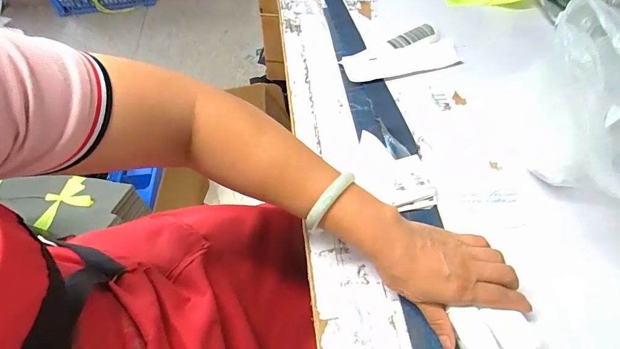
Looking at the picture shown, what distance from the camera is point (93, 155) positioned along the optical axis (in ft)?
0.819

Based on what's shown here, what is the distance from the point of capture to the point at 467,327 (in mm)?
322

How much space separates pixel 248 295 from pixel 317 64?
39.3cm

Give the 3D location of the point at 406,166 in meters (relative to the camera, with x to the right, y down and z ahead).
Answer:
(0.123, -0.011, 0.434)

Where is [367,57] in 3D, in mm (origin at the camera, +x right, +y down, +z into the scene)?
(99, -201, 584)

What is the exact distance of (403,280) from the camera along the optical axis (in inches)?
12.71

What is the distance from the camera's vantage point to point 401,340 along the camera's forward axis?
1.118 ft

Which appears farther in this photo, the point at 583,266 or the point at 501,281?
the point at 583,266

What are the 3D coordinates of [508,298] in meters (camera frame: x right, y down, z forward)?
(0.186, 0.116, 0.320)

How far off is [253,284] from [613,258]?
41.6 cm

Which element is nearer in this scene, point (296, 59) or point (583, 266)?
point (583, 266)

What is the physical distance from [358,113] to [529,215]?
264mm

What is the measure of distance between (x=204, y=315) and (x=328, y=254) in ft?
0.484

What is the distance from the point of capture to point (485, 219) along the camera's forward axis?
1.372 ft

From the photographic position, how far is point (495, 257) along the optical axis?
1.100ft

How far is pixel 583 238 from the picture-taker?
38.9cm

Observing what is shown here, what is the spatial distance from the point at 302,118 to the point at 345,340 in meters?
0.324

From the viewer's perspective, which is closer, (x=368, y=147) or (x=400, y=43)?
(x=368, y=147)

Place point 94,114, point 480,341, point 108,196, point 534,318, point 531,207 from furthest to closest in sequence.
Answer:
1. point 108,196
2. point 531,207
3. point 534,318
4. point 480,341
5. point 94,114

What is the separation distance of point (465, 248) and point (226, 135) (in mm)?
256

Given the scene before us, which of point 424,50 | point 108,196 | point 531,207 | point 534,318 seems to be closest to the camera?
point 534,318

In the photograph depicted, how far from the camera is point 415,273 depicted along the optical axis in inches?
12.50

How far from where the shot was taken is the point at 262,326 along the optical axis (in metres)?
0.433
